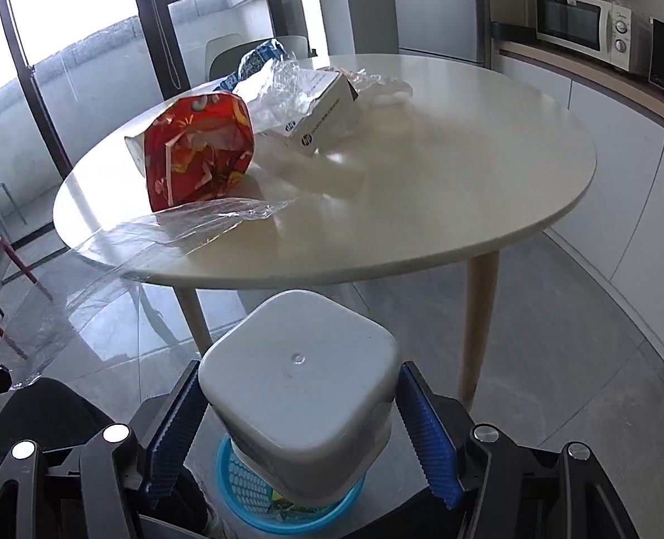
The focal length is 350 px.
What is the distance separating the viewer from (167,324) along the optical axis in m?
1.117

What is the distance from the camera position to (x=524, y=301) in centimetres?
103.5

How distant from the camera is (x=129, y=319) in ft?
3.777

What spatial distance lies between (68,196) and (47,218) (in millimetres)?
2375

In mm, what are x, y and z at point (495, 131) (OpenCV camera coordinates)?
(171, -142, 309)

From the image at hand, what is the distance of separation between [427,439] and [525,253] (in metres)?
1.328

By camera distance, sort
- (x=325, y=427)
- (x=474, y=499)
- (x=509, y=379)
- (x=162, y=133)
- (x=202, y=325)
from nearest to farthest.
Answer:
(x=474, y=499)
(x=325, y=427)
(x=162, y=133)
(x=202, y=325)
(x=509, y=379)

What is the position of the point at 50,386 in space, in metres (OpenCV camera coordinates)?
(-0.430, 0.179, 0.377)

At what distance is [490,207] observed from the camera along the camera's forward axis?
0.212 meters

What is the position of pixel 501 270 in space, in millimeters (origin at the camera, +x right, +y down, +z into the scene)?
(615, 0, 1144)

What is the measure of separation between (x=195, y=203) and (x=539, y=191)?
0.852ft

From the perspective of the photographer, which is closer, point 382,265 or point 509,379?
point 382,265

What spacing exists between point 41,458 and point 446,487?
0.342 ft

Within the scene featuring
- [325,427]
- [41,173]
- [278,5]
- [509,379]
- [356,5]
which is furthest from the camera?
[41,173]

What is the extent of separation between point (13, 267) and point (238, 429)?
2530 mm

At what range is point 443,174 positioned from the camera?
0.812 ft

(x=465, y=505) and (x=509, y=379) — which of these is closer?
(x=465, y=505)

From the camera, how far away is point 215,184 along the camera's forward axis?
0.773 ft

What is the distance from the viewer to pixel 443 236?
0.195m

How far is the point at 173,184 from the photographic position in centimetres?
20.9

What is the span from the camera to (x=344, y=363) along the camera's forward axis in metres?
0.105

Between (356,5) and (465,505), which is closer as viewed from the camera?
(465,505)

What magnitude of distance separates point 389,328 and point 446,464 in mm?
972
